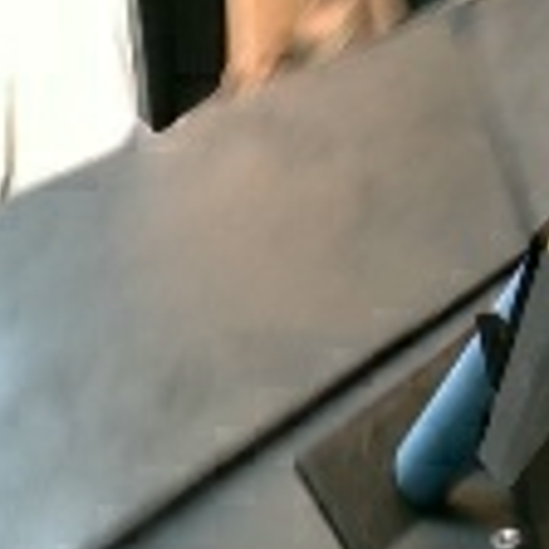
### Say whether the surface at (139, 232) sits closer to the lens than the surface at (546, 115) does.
yes

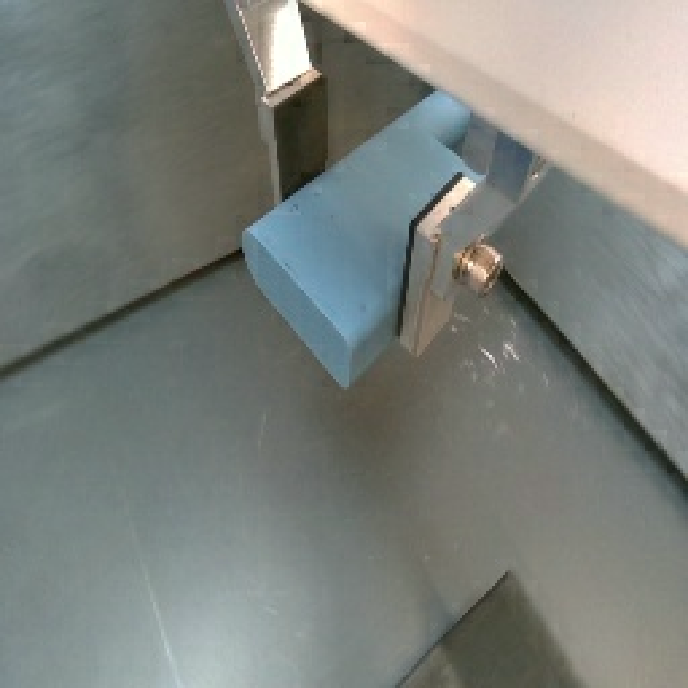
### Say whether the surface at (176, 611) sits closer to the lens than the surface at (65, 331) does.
yes

